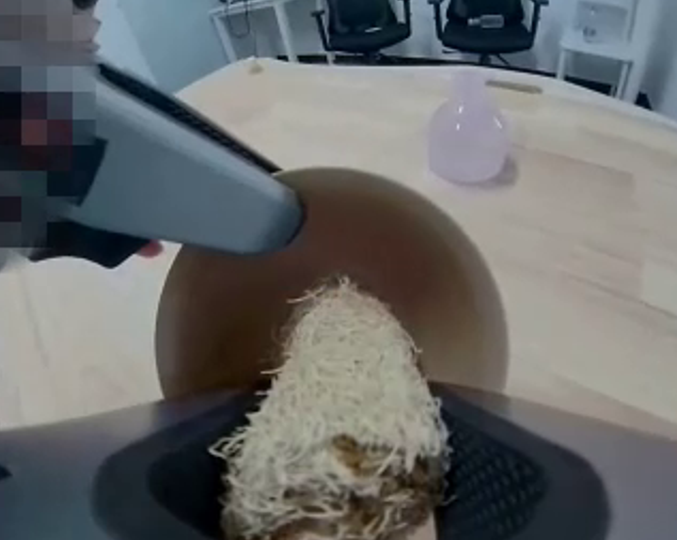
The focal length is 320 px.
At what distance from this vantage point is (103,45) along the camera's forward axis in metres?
1.699

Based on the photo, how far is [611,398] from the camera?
0.495 feet

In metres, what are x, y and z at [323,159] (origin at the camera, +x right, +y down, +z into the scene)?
(-0.017, -0.126, 0.351)

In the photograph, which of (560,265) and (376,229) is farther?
(560,265)

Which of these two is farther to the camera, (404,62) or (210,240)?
(404,62)

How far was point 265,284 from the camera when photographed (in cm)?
11.6

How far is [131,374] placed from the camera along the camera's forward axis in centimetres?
22.2

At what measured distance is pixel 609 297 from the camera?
0.609 feet

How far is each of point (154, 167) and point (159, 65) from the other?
2956 mm

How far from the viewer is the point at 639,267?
0.191 meters

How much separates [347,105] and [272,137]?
12.1 cm

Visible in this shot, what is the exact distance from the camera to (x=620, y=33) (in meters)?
1.174

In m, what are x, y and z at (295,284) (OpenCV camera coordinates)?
(-0.016, 0.006, 0.118)

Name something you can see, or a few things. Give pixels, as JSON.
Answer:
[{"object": "fibre scrubber", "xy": [323, 404]}, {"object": "bowl", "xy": [398, 233]}]

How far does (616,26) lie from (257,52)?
284.7 centimetres

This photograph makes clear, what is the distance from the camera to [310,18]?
210.7 centimetres

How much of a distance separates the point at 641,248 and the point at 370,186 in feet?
0.814

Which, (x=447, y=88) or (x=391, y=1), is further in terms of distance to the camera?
(x=391, y=1)
